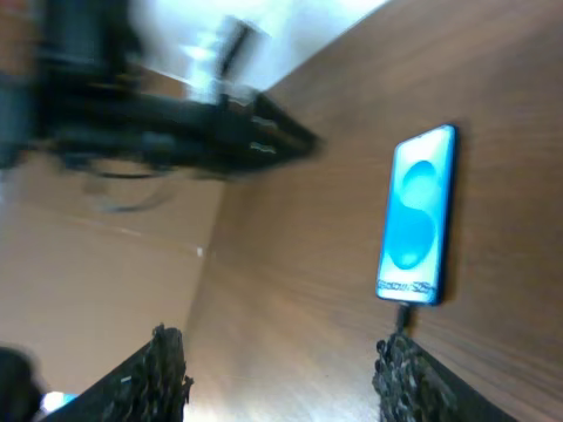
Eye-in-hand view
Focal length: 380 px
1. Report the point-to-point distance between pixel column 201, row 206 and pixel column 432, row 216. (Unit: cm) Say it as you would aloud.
Seventy-seven centimetres.
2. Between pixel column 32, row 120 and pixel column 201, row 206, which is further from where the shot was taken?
Pixel column 201, row 206.
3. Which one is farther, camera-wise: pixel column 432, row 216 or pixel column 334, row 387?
Pixel column 334, row 387.
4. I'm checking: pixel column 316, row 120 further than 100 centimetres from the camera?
Nope.
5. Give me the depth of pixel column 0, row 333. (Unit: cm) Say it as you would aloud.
Eighty-seven centimetres.
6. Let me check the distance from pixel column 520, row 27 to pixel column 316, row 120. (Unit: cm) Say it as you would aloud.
Thirty-four centimetres.
